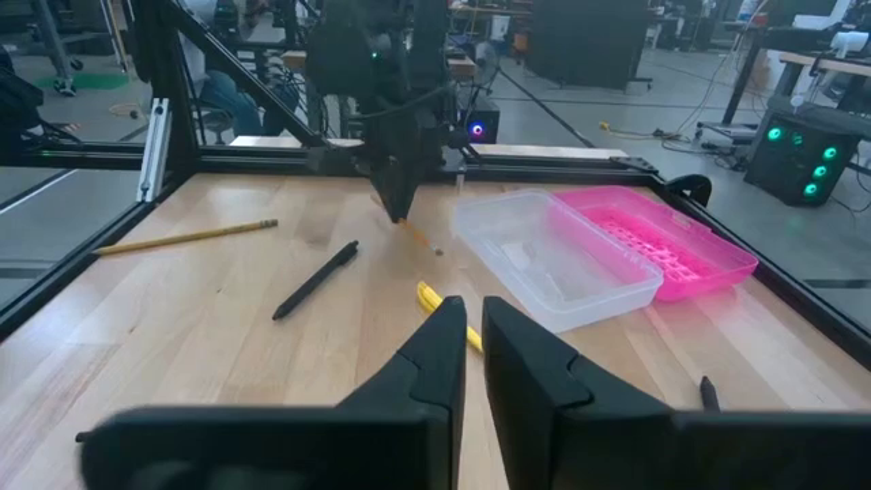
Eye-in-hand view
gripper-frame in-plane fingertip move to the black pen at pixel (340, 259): Left 110 millimeters, down 125 millimeters.
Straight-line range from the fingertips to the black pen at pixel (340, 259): 371 millimeters.
